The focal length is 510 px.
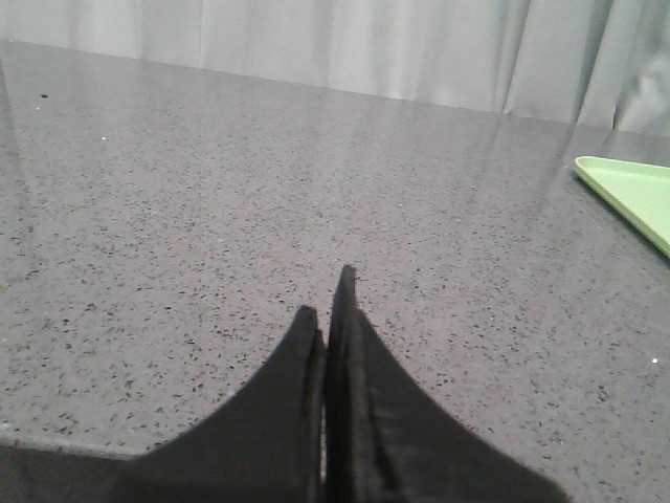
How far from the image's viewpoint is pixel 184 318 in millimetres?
239

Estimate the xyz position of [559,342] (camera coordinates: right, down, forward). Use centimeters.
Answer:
(11.3, 5.7, 26.0)

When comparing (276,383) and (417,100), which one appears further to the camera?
(417,100)

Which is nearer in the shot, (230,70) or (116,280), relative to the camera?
(116,280)

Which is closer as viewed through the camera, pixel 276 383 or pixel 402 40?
pixel 276 383

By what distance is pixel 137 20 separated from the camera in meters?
0.722

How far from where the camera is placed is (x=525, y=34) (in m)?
0.703

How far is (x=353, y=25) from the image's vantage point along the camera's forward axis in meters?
0.718

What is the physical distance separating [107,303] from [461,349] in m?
0.168

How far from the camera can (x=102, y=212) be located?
0.320 m

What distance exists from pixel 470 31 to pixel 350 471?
2.395 ft

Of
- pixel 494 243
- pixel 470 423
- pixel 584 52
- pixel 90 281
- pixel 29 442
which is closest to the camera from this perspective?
pixel 29 442

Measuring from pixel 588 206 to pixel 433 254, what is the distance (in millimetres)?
194

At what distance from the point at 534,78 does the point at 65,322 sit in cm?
69.2

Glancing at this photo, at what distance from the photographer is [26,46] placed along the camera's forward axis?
724 millimetres

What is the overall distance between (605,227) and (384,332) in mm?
249

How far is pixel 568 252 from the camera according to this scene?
0.356 meters

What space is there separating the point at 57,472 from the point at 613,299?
292mm

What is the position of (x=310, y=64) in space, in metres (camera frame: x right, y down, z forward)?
(-0.037, -0.236, 0.743)

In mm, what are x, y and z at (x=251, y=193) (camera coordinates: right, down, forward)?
(-62, -26, 377)

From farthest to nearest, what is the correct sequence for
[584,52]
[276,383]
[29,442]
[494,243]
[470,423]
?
[584,52]
[494,243]
[470,423]
[29,442]
[276,383]

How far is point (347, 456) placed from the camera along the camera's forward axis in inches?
3.07

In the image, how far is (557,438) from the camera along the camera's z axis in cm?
20.3
